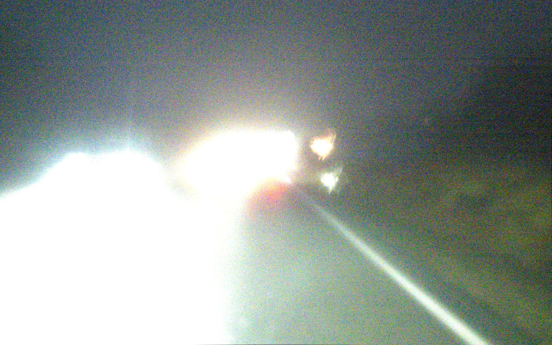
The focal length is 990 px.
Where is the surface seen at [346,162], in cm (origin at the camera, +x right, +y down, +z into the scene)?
(319, -27, 4356)

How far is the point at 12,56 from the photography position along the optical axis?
42319 mm

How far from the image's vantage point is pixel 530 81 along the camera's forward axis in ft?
95.3

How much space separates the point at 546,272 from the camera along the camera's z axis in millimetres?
15191

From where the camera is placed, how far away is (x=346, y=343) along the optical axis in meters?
8.24

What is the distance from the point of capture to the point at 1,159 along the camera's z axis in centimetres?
4071

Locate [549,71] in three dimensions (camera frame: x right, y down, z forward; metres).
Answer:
(6.80, -2.38, 24.33)

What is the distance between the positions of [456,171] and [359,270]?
24.8 meters

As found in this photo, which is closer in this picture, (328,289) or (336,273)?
(328,289)

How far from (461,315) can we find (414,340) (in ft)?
5.17

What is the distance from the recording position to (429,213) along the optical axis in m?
29.3

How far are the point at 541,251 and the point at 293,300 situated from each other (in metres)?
7.92

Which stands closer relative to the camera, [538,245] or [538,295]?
[538,295]

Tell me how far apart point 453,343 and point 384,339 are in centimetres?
58

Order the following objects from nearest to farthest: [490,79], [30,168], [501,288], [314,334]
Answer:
[314,334], [501,288], [490,79], [30,168]

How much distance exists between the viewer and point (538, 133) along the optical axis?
25.8 m

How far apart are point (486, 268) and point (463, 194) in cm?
1625

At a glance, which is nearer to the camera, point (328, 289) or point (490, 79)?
point (328, 289)

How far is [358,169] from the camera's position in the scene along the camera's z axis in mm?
43671

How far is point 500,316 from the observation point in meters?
10.1

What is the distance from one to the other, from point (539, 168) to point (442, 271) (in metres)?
13.3

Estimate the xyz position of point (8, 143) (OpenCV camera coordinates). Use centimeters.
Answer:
(-1099, -107, 4075)

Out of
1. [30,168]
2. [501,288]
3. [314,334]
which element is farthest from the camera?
[30,168]
